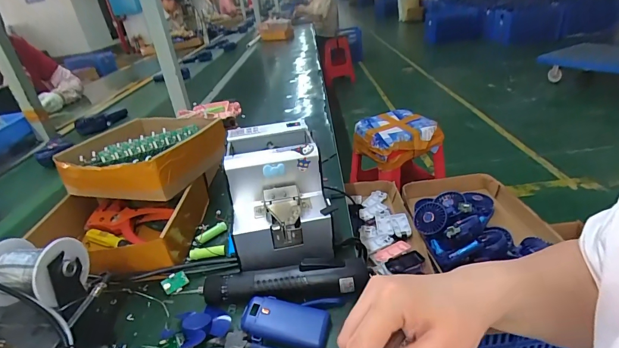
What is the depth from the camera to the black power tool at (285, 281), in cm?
41.9
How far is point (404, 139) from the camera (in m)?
1.470
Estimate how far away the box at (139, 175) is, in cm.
60.0
